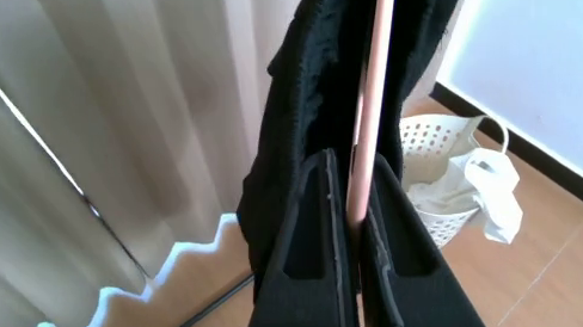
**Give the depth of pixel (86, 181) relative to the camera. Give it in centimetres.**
87.5

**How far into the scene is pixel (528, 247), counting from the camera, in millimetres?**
1292

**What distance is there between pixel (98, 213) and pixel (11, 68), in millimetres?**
392

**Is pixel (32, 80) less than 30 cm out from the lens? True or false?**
false

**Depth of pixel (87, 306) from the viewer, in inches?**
44.1

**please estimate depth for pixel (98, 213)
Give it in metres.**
0.939

